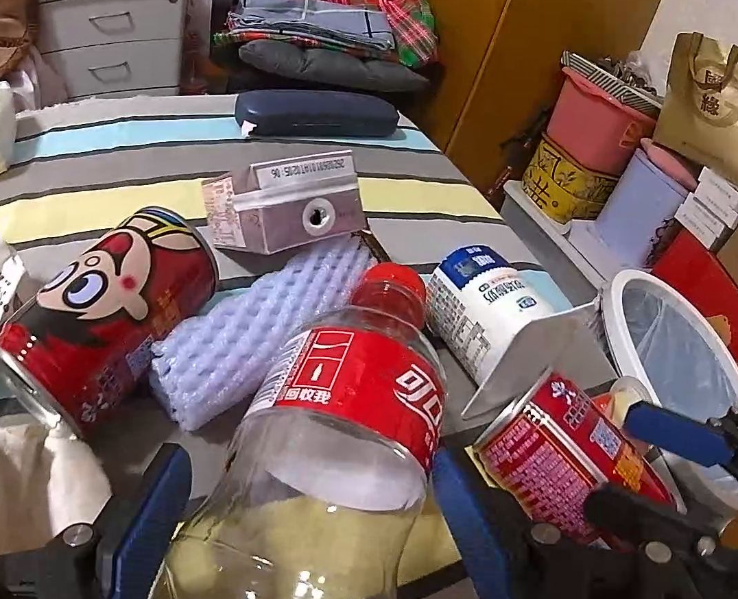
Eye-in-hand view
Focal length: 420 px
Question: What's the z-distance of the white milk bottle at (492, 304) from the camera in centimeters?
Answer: 17.0

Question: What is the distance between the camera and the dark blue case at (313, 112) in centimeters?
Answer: 31.7

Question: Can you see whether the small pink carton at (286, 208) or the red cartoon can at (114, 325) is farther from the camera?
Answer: small pink carton

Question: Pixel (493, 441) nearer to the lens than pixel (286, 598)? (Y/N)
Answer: N

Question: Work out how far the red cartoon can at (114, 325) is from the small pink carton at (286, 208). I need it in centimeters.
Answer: 8.0

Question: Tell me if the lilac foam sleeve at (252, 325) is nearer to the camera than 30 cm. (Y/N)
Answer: Y

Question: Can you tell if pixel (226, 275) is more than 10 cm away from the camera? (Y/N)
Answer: Y

